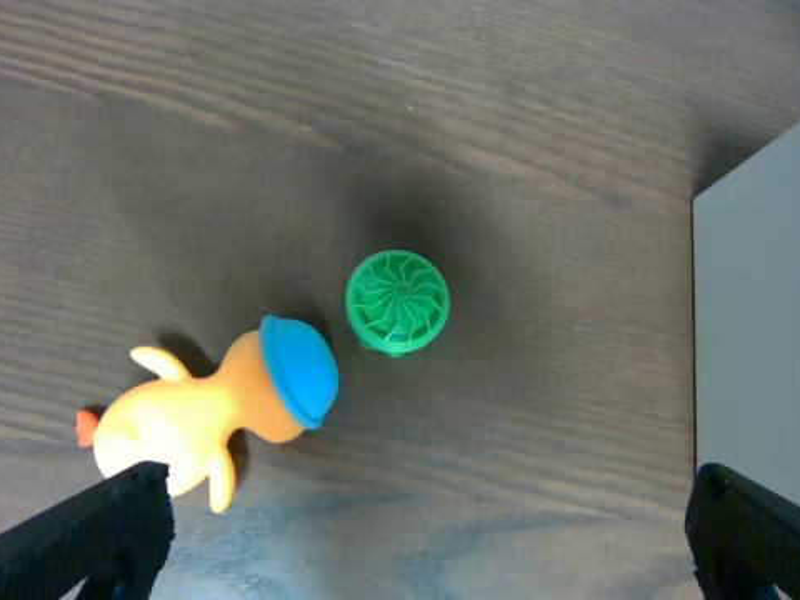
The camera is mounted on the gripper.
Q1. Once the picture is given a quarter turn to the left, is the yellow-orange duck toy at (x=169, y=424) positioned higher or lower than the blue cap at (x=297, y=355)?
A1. lower

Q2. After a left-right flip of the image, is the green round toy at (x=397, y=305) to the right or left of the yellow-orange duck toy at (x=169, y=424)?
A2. left

